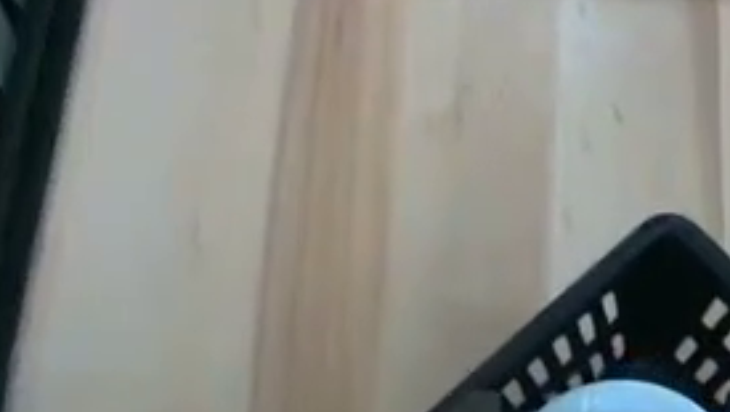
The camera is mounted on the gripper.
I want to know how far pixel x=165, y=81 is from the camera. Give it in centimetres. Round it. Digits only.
27
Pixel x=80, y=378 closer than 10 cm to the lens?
No.
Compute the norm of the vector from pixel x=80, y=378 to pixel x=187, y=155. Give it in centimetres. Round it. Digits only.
7
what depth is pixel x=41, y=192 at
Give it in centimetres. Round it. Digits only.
27
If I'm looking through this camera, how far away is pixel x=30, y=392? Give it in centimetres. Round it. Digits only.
25
